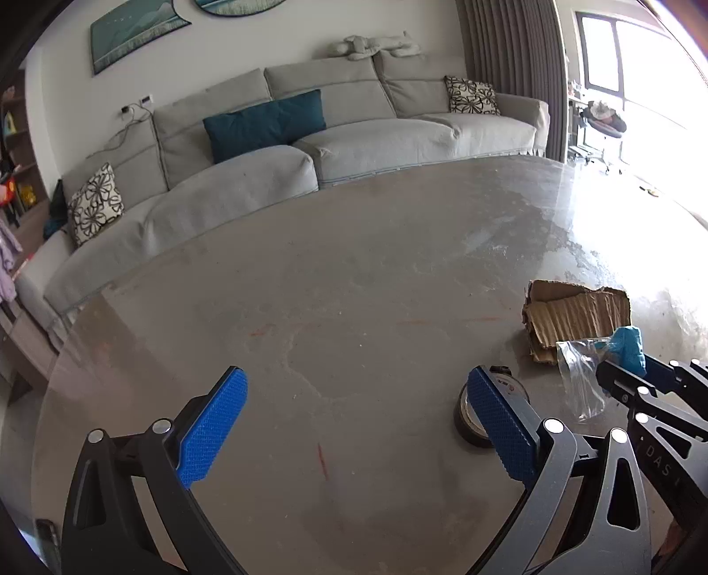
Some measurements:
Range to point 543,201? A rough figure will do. 368 millimetres
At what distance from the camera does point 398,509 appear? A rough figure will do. 122 millimetres
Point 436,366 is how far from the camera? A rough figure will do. 192 millimetres
